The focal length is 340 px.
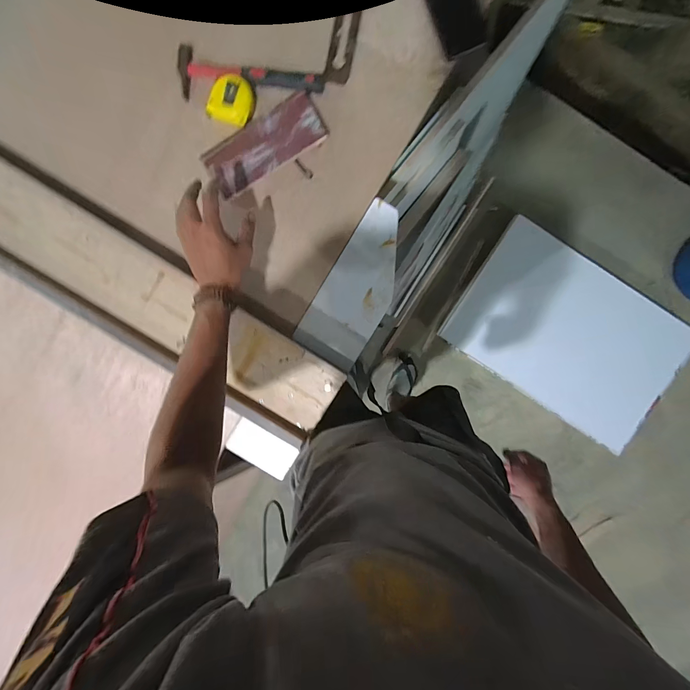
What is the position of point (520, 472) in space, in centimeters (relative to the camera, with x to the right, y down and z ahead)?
(31.7, 22.9, 60.6)

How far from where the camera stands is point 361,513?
1.047 feet

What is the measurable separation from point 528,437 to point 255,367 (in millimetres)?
1440

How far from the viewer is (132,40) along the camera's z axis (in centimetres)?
55.5

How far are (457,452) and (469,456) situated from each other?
0.69 inches

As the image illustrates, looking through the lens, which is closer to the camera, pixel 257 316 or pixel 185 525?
pixel 185 525

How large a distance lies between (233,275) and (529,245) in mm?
1424

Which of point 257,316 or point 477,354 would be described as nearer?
point 257,316

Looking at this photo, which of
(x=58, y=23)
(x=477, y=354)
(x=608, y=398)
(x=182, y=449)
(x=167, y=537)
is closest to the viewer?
(x=167, y=537)

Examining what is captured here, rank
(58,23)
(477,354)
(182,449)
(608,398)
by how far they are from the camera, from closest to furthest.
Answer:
(182,449)
(58,23)
(477,354)
(608,398)

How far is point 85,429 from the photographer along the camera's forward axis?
625 millimetres

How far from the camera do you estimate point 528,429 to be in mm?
1545

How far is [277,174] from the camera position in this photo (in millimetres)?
560

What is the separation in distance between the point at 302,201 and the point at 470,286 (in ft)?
3.495

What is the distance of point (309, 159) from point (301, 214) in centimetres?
9.1

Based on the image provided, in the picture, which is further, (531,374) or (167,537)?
(531,374)

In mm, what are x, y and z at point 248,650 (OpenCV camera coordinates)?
(-42, 132, 145)

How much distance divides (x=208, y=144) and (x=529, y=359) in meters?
1.674

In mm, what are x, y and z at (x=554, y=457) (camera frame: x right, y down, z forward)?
(954, 514, 1532)

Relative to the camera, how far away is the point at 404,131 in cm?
57.3

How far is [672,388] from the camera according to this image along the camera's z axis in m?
1.530

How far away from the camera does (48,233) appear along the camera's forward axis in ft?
1.822

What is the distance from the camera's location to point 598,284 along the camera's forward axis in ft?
4.735
